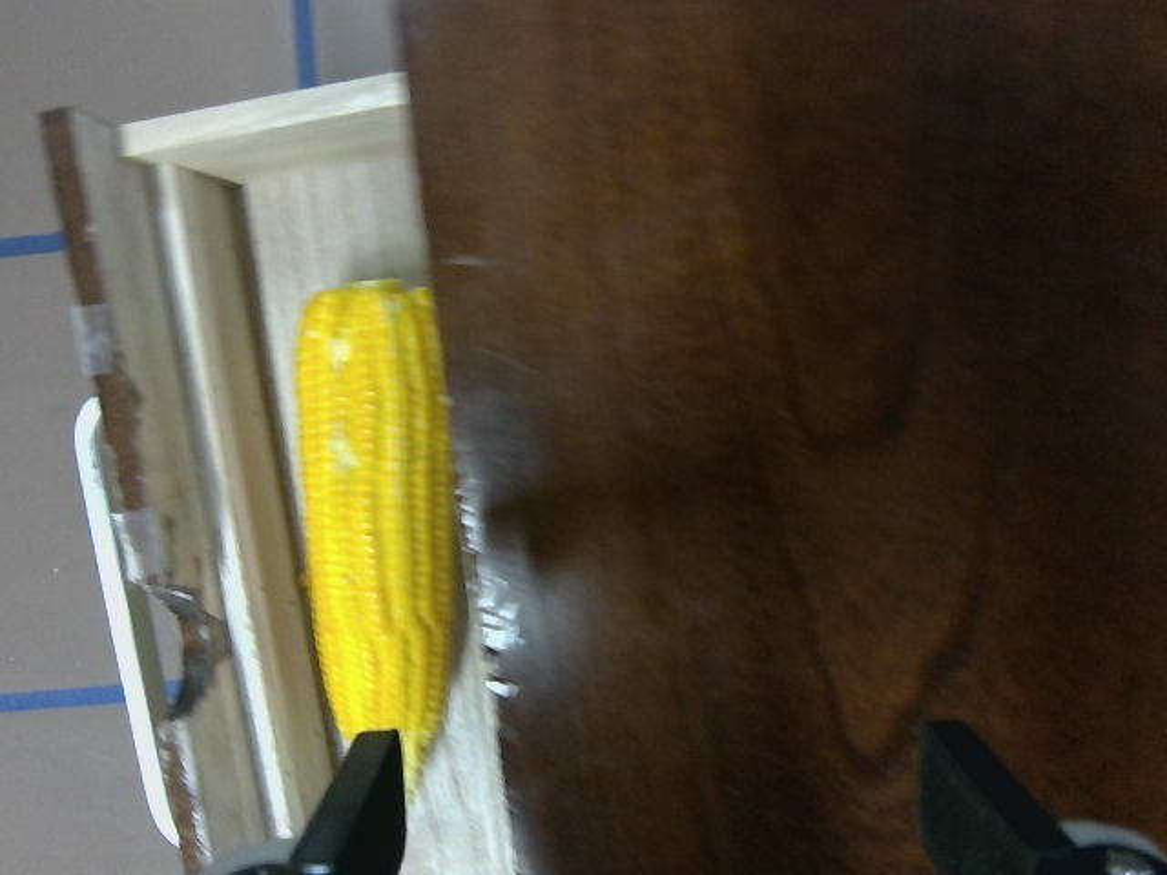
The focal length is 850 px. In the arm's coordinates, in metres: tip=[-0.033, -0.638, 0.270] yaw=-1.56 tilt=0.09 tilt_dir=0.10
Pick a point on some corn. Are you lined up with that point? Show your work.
Corn: pixel (374, 423)
Spot straight below the gripper: (640, 658)
Offset right in the image ≈ -0.081 m
Offset up in the image ≈ 0.062 m
Image right, in the arm's axes = (cos(yaw), sin(yaw)) = (cos(-1.56), sin(-1.56)) = (0.011, -1.000)
Image up, in the arm's axes = (-sin(yaw), cos(yaw)) = (1.000, 0.011)
Move = offset right * image right + offset up * image up = -0.081 * (0.011, -1.000) + 0.062 * (1.000, 0.011) = (0.061, 0.082) m
Goal = tip + move = (-0.033, -0.638) + (0.061, 0.082) = (0.028, -0.556) m
Length of the move = sqrt(0.061^2 + 0.082^2) = 0.102 m
Lined up (within 0.02 m)? 0.102 >= 0.02, so no
